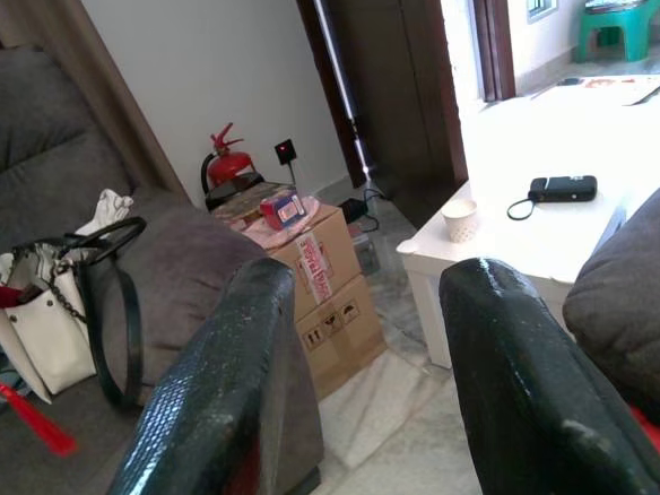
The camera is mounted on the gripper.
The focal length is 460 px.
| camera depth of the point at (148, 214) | 89.3 centimeters |
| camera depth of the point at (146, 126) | 132.2 centimeters |
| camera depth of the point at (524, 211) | 88.6 centimeters |
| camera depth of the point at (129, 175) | 108.8 centimeters |
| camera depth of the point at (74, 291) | 70.0 centimeters |
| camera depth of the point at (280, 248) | 93.6 centimeters |
